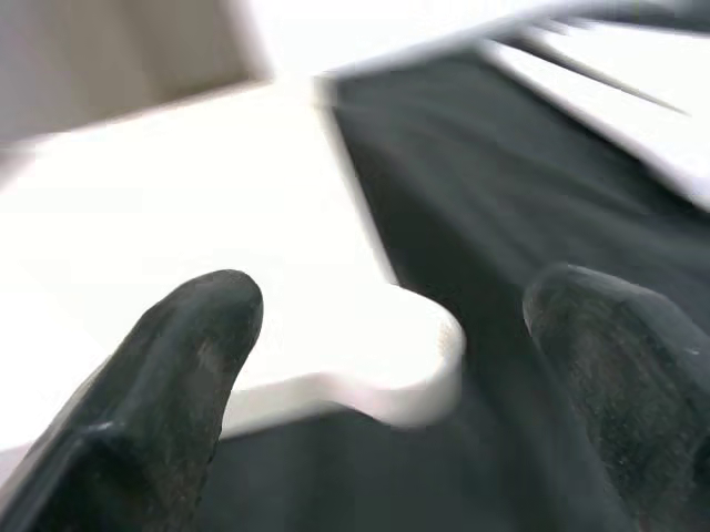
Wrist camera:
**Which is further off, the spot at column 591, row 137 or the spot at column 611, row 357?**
The spot at column 591, row 137

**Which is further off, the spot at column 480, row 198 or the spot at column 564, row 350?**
The spot at column 480, row 198

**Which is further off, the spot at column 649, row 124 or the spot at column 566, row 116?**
The spot at column 566, row 116

